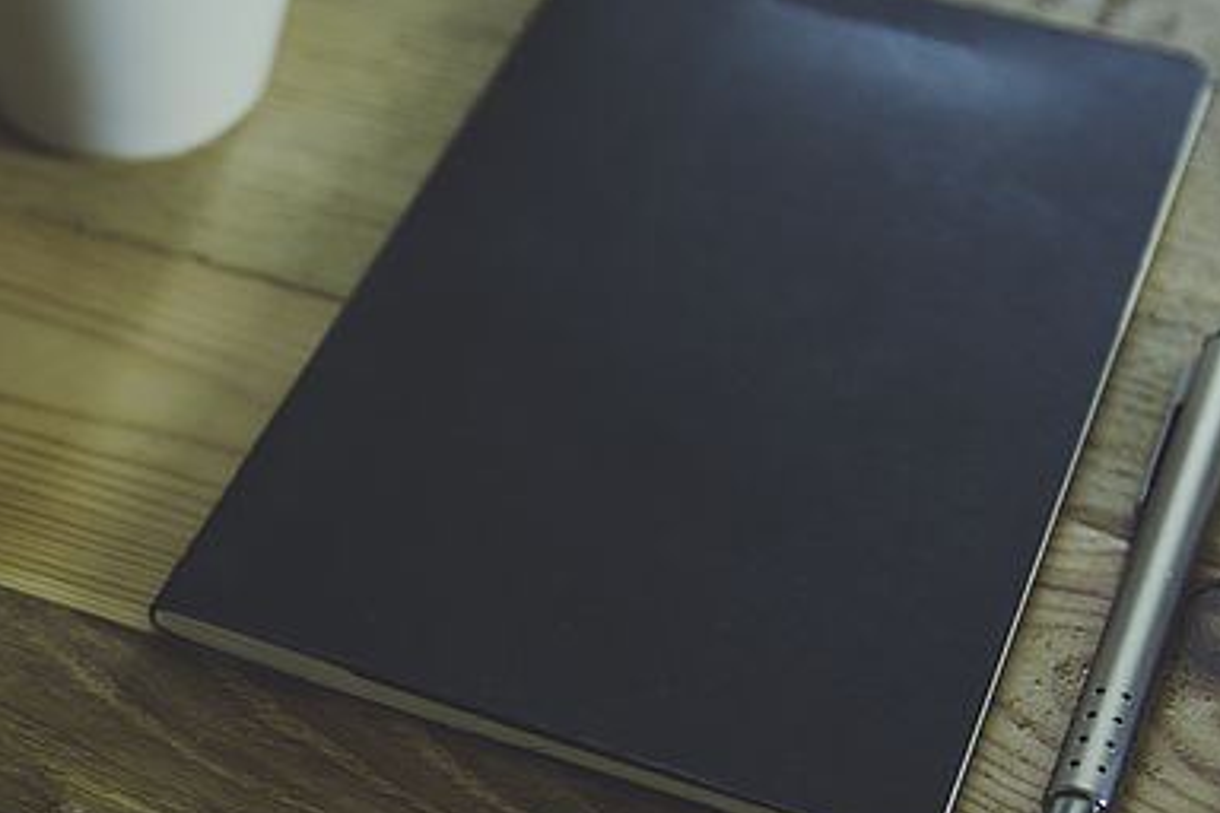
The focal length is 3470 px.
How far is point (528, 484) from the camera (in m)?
0.587
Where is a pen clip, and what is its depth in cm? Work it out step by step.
Location: (1167, 433)
Edge pixels: (1135, 522), (1205, 341)
Span in pixels = sqrt((1205 - 1135)^2 + (522 - 341)^2) = 194 px
True span ≈ 3.4 cm
Depth = focal length * true span / span in pixels = 3470 * 3.4 / 194 = 60.8 cm
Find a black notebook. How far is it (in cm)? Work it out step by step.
Location: (716, 382)
Edge pixels: (344, 687), (1116, 39)
Span in pixels = sqrt((1116 - 344)^2 + (687 - 39)^2) = 1008 px
True span ≈ 17.4 cm
Depth = focal length * true span / span in pixels = 3470 * 17.4 / 1008 = 59.9 cm
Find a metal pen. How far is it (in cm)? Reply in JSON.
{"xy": [1151, 592], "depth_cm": 57.1}
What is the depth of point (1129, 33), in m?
0.676
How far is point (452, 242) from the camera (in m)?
0.627
